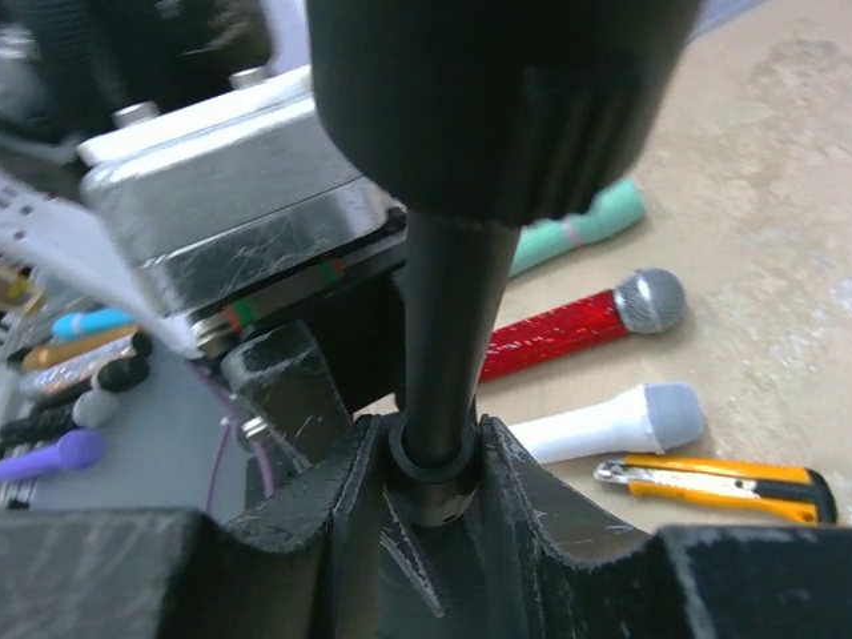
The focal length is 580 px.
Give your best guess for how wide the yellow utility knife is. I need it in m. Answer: Roughly 0.029 m
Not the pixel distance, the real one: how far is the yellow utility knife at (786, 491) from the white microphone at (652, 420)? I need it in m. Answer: Roughly 0.086 m
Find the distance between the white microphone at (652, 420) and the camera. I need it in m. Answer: Roughly 0.381 m
